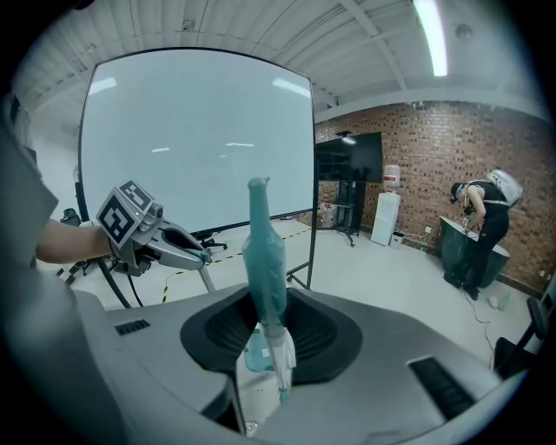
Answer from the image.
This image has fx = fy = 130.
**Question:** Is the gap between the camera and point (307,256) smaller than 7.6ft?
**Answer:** yes

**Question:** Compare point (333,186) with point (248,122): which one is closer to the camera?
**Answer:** point (248,122)

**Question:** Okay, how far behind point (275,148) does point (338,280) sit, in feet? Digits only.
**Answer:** 2.1

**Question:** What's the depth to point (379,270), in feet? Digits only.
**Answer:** 4.1

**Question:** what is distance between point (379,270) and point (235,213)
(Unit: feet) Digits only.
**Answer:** 5.4

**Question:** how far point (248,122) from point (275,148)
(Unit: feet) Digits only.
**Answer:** 0.6

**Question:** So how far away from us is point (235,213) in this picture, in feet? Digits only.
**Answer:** 1.9

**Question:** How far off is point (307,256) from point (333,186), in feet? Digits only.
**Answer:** 6.0

